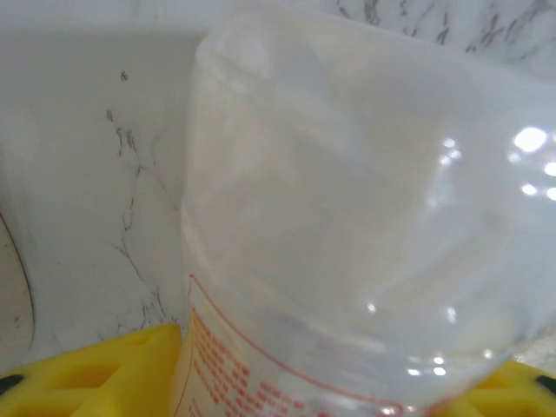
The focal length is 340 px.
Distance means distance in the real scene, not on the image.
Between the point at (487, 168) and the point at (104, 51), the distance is 0.11 m.
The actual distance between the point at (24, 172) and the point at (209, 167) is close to 0.10 m.
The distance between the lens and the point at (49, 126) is 0.13 m.
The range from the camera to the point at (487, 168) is 0.07 m.
